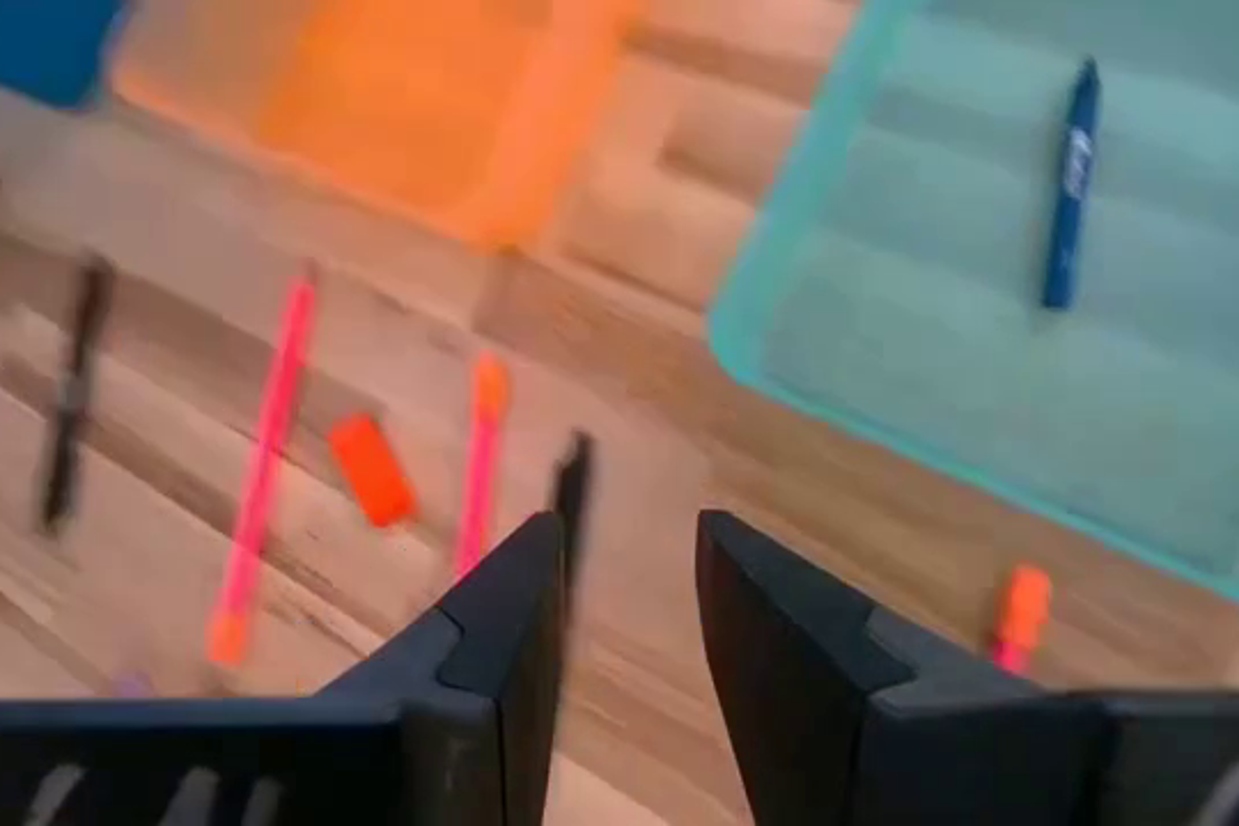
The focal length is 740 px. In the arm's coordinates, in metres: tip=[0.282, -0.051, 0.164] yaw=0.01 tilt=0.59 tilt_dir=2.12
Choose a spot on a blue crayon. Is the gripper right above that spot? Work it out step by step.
Blue crayon: at (1070, 186)
Spot straight below the gripper: (751, 528)
Offset right in the image ≈ 0.110 m
Offset up in the image ≈ 0.117 m
Image right, in the arm's axes = (cos(yaw), sin(yaw)) = (cos(0.01), sin(0.01)) = (1.000, 0.010)
Image up, in the arm's axes = (-sin(yaw), cos(yaw)) = (-0.010, 1.000)
Move = offset right × image right + offset up × image up = 0.110 × (1.000, 0.010) + 0.117 × (-0.010, 1.000) = (0.109, 0.118) m
Target = tip + move = (0.282, -0.051) + (0.109, 0.118) = (0.391, 0.067) m
Length of the move = √(0.109² + 0.118²) = 0.161 m
Lined up (within 0.02 m)? 0.161 ≥ 0.02, so no
